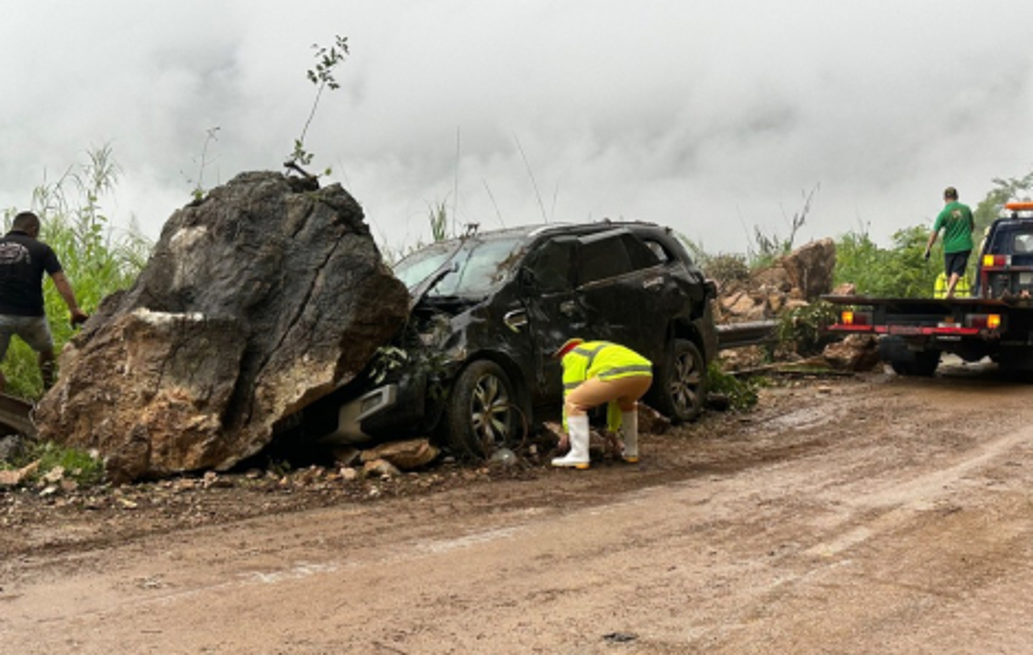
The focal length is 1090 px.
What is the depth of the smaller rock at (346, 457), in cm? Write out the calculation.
Endpoints: (330, 451), (362, 451)
True size ≈ 23.0 cm
Size in the image = 362 − 330 = 32 px
Depth = focal length × true size ÷ size in the image = 1090 × 23.0 ÷ 32 = 783.4 cm
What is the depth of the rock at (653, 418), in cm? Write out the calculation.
Endpoints: (638, 406), (670, 428)
True size ≈ 34.1 cm
Size in the image = √((670 − 638)² + (428 − 406)²) = 39 px
Depth = focal length × true size ÷ size in the image = 1090 × 34.1 ÷ 39 = 953.1 cm
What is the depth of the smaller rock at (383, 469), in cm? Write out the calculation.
Endpoints: (362, 470), (400, 471)
True size ≈ 26.2 cm
Size in the image = √((400 − 362)² + (471 − 470)²) = 38 px
Depth = focal length × true size ÷ size in the image = 1090 × 26.2 ÷ 38 = 751.5 cm
